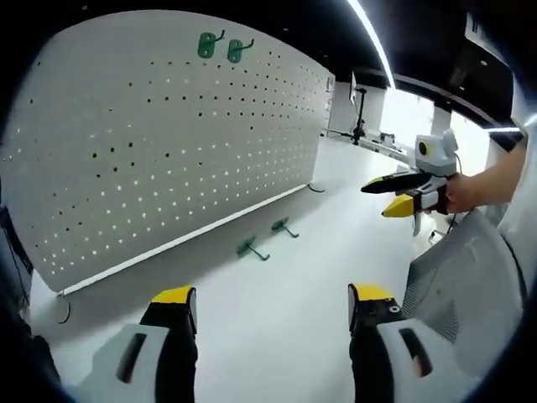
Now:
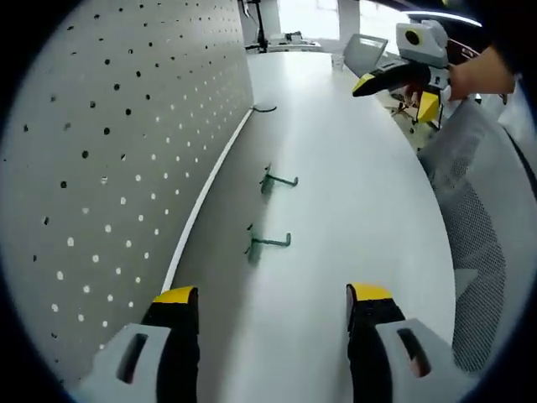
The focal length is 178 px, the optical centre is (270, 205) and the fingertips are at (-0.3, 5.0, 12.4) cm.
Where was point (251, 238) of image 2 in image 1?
[247, 244]
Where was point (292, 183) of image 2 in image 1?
[293, 235]
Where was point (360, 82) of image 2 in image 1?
[370, 182]
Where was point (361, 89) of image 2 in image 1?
[368, 187]
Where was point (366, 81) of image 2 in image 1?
[374, 181]
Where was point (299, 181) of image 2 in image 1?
[299, 237]
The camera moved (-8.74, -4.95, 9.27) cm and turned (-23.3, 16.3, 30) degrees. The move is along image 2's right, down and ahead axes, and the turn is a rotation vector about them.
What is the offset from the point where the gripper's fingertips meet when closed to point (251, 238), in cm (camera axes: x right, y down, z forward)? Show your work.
In image 1: (247, 244)
Lens distortion: small
With the camera's turn undone = (247, 244) rotated by (23.3, -16.3, -30) degrees = (200, 194)
Parallax in x = 200 - 251 = -51 px
Pixels from centre = 200 - 270 = -70 px
Depth = (focal length · move right - pixels from centre · move ahead) / parallax = (178 · (-8.74) - (-70) · 9.27) / (-51) = (-1555.72 - (-648.9)) / (-51) = -906.82 / (-51) = 17.8 cm
Right of the camera = (x - centre x) · depth / focal length = (251 - 270) · 17.8 / 178 = -1.9 cm
Down from the camera = (y - centre y) · depth / focal length = (238 - 205) · 17.8 / 178 = 3.3 cm
Offset = (right, down, depth) - fingertips = (-1.9, 3.3, 17.8) - (-0.3, 5.0, 12.4) = (-1.6, -1.7, 5.4) cm
Would closing now pinch that exact spot? no
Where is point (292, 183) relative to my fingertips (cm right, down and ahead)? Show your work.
In image 1: (293, 235)
Lens distortion: small
With the camera's turn undone = (293, 235) rotated by (23.3, -16.3, -30) degrees = (237, 162)
Parallax in x = 237 - 292 = -55 px
Pixels from centre = 237 - 270 = -33 px
Depth = (focal length · move right - pixels from centre · move ahead) / parallax = (178 · (-8.74) - (-33) · 9.27) / (-55) = (-1555.72 - (-305.91)) / (-55) = -1249.81 / (-55) = 22.7 cm
Right of the camera = (x - centre x) · depth / focal length = (292 - 270) · 22.7 / 178 = 2.8 cm
Down from the camera = (y - centre y) · depth / focal length = (183 - 205) · 22.7 / 178 = -2.8 cm
Offset = (right, down, depth) - fingertips = (2.8, -2.8, 22.7) - (-0.3, 5.0, 12.4) = (3.1, -7.8, 10.3) cm
Would closing now pinch that exact spot? no
